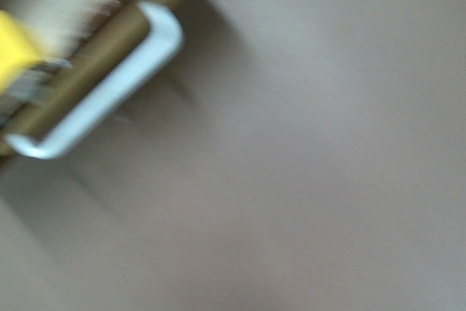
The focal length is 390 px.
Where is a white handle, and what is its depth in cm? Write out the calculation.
Position in the image: (162, 42)
Edge pixels: (30, 155), (171, 13)
Size in the image = √((171 − 30)² + (155 − 13)²) = 200 px
Actual size ≈ 17.5 cm
Distance = focal length × actual size / size in the image = 390 × 17.5 / 200 = 34.1 cm
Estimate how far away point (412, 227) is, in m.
0.473
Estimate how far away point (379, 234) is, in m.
0.475
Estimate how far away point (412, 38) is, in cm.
44.7
